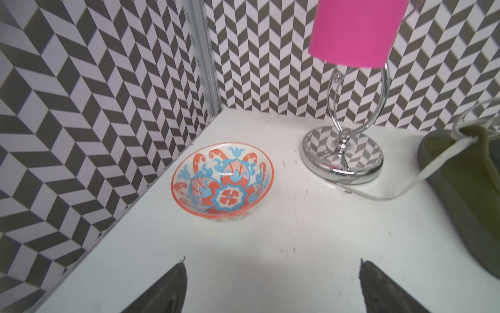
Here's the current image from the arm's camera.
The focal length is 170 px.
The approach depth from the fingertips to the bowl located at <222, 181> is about 164 millimeters.
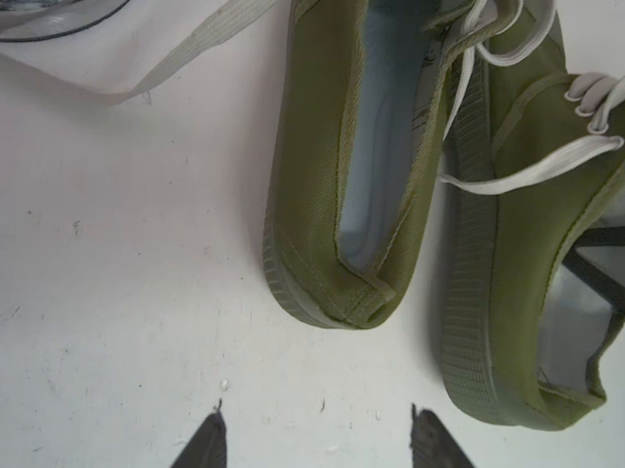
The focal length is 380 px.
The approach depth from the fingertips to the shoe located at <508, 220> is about 127 millimeters.
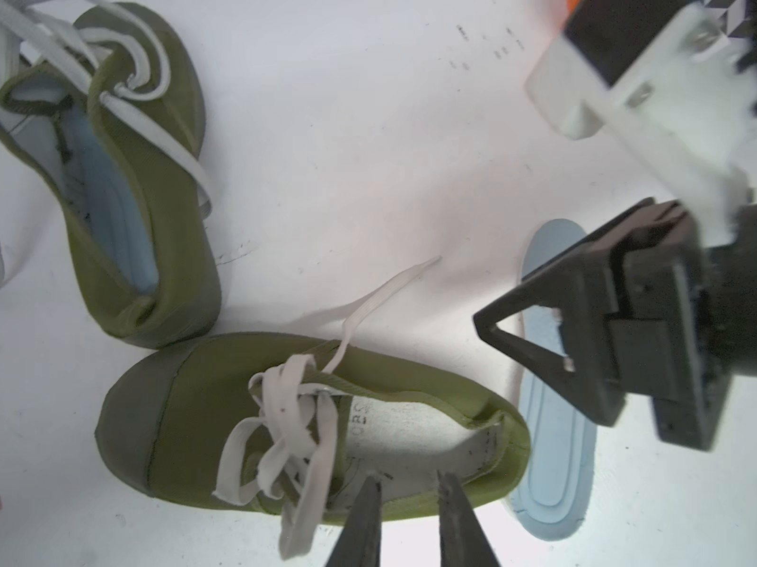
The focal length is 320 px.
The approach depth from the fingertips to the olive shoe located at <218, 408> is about 86 millimeters.
